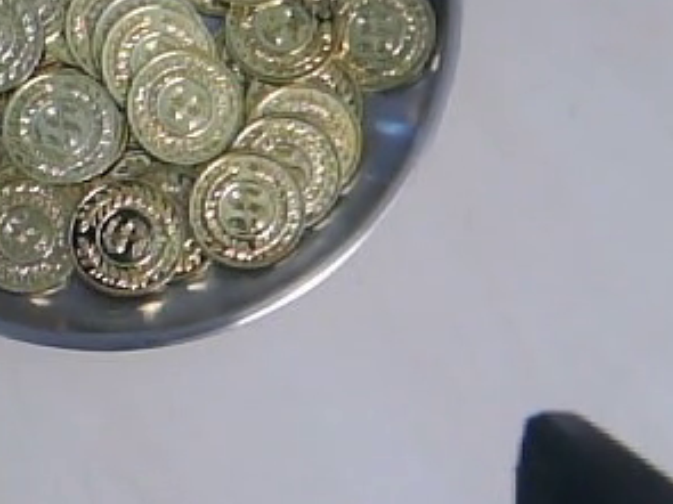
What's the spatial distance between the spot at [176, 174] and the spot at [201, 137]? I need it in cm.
1.3 cm
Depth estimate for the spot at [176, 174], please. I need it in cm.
32.0 cm
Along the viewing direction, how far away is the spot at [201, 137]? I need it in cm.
32.2 cm
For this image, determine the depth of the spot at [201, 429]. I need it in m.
0.328 m
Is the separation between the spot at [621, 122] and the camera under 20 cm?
no
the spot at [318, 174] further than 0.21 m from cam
yes
